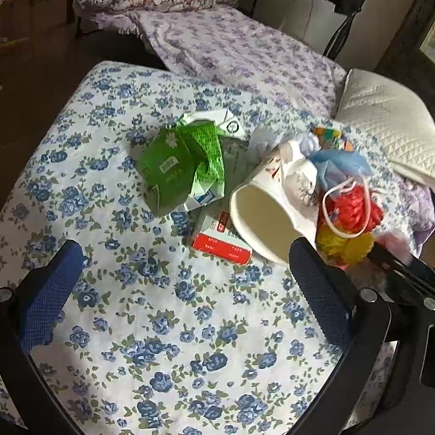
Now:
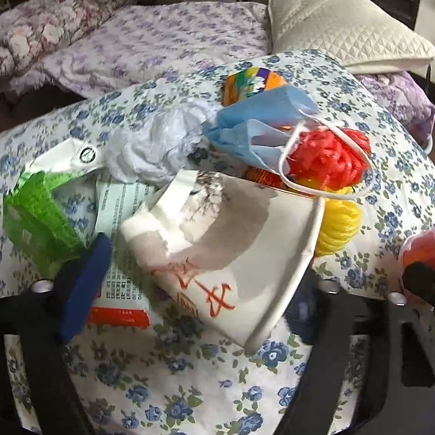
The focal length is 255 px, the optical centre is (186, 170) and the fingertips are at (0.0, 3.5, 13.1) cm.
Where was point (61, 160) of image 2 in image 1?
[217, 120]
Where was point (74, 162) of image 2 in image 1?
[221, 126]
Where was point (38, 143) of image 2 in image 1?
[163, 93]
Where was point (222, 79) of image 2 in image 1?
[311, 125]
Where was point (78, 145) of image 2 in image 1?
[228, 117]
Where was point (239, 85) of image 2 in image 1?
[326, 138]
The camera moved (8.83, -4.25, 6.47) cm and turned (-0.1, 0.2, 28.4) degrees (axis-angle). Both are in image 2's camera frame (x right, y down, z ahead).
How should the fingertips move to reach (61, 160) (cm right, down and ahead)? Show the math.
Same point in image 1: (217, 120)
Lens distortion: too large to triangulate
Depth ≈ 15.0 cm
Right of the camera ≈ -8.0 cm
Down from the camera ≈ -0.6 cm
From the fingertips = (right, down, depth) − fingertips = (-8.0, -0.6, 15.0) − (0.0, 3.5, 13.1) = (-8.0, -4.1, 1.9) cm
Between the fingers? no
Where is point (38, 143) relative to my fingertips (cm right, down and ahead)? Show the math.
Same point in image 1: (163, 93)
Lens distortion: too large to triangulate
Depth ≈ 24.3 cm
Right of the camera ≈ -16.1 cm
Down from the camera ≈ -2.9 cm
From the fingertips = (right, down, depth) − fingertips = (-16.1, -2.9, 24.3) − (0.0, 3.5, 13.1) = (-16.1, -6.4, 11.2) cm
Between the fingers? no
